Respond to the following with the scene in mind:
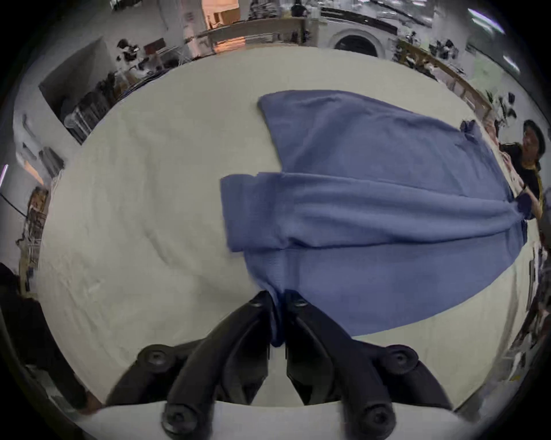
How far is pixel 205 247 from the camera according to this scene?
15.4cm

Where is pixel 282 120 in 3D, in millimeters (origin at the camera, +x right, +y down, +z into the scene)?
(9, -126, 180)

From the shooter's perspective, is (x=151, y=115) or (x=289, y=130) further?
(x=151, y=115)

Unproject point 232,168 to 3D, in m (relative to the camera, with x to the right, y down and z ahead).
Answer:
(-0.044, -0.052, 0.157)

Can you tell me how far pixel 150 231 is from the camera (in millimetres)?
148

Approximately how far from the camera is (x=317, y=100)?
0.184 meters

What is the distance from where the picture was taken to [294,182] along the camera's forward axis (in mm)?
164

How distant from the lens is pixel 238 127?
17.6 cm

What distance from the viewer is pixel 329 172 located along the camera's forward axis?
16.7cm

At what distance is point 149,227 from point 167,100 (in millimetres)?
310

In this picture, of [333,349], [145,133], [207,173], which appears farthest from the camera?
[145,133]

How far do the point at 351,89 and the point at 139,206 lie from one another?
37.8 cm

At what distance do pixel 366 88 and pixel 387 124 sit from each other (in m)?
0.116

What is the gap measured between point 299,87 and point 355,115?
0.107 meters

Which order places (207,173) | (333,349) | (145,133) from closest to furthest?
(333,349) < (207,173) < (145,133)

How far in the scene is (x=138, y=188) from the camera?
6.08 inches

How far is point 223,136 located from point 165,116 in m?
0.172

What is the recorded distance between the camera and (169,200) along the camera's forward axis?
0.491 ft

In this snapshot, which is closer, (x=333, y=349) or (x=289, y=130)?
(x=333, y=349)

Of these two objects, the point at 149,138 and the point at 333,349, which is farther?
the point at 149,138

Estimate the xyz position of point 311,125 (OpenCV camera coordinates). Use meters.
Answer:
(0.044, -0.118, 0.178)

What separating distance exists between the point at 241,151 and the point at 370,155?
155mm

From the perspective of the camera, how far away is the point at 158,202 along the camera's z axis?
0.150 m
